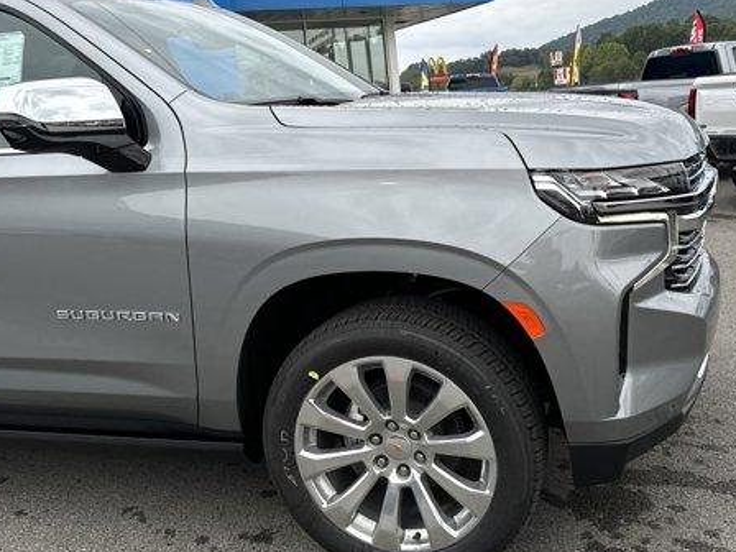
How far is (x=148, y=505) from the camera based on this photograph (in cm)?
304

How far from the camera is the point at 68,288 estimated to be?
252 centimetres

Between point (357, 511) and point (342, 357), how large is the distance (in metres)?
0.54

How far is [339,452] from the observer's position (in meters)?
2.40

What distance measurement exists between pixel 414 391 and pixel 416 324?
0.76 ft

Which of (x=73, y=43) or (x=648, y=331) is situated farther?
(x=73, y=43)

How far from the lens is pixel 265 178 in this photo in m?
2.29

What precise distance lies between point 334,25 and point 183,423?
1843 centimetres

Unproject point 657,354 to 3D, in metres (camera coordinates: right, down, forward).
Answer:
(0.82, 0.22, 2.16)

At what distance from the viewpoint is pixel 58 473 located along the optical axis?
11.0 feet

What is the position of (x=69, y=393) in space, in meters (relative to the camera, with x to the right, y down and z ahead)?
(-0.97, 0.38, 2.64)

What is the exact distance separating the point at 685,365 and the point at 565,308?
47 centimetres

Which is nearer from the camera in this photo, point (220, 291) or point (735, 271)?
point (220, 291)

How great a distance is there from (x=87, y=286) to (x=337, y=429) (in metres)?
0.89

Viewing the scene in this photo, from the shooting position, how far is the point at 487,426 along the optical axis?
7.17ft

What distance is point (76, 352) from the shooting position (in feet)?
8.44

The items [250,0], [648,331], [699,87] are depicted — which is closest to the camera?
[648,331]

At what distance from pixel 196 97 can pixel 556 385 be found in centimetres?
139

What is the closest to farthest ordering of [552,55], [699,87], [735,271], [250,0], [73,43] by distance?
[73,43]
[735,271]
[699,87]
[250,0]
[552,55]

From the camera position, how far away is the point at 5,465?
3.46 metres

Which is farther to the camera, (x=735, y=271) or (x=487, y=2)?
(x=487, y=2)

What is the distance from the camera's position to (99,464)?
3.40m

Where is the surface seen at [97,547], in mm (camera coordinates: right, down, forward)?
(-931, 941, 2786)
